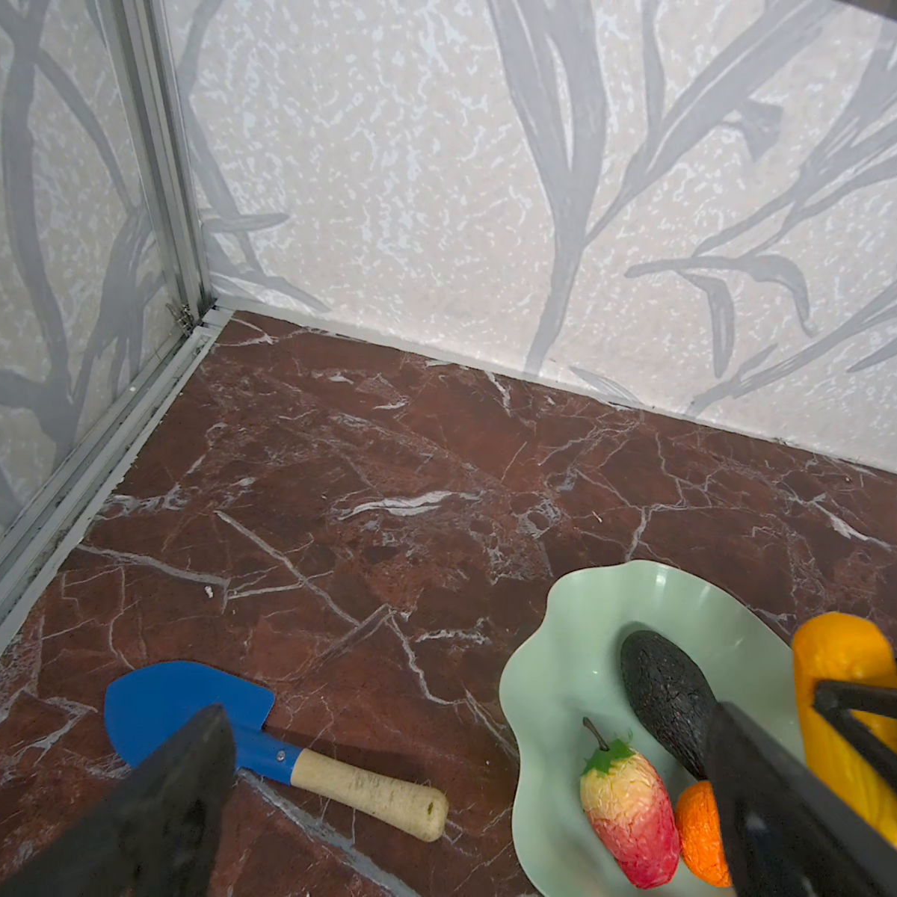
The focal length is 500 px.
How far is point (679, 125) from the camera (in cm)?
42.1
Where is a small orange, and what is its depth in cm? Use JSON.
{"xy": [698, 817], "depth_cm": 28.8}
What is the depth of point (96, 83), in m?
0.388
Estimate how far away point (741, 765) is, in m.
0.081
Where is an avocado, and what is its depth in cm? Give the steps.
Position in the image: (668, 693)
Edges: (644, 727), (703, 673)
Span in pixels = √((703 − 644)² + (727 − 673)²) = 80 px
Real span ≈ 5.1 cm
Depth = focal length × real span ÷ span in pixels = 500 × 5.1 ÷ 80 = 31.9 cm
